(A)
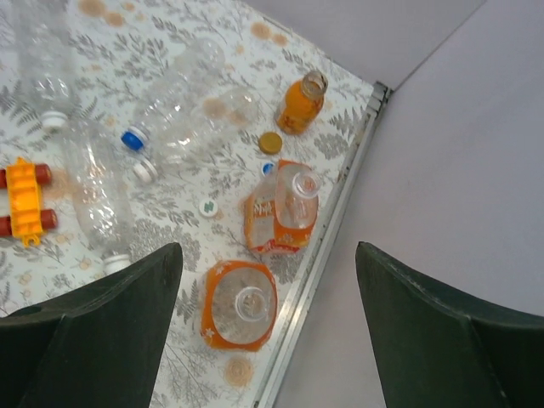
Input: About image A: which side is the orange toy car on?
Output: left
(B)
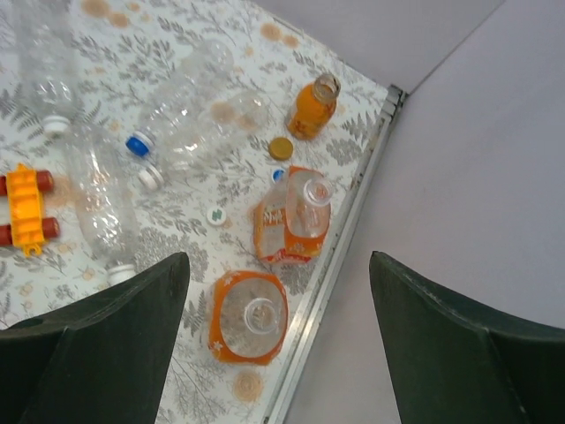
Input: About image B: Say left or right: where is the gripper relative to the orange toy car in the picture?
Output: right
